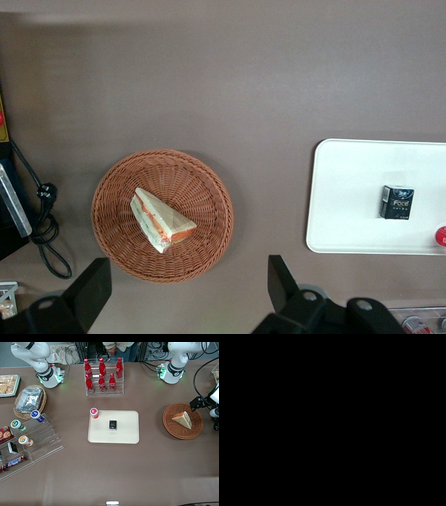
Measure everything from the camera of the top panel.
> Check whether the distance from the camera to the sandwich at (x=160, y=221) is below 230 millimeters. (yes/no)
No
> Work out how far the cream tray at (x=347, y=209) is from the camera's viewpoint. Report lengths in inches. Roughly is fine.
Depth: 24 inches.
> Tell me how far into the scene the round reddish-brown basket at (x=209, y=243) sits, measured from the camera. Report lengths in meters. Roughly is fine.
About 0.60 meters from the camera.
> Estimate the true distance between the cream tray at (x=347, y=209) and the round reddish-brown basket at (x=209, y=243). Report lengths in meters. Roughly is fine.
Approximately 0.32 meters.
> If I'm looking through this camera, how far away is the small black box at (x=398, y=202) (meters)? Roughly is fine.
0.58 meters or so.
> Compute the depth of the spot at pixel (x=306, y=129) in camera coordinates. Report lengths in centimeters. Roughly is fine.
Approximately 58 centimeters.
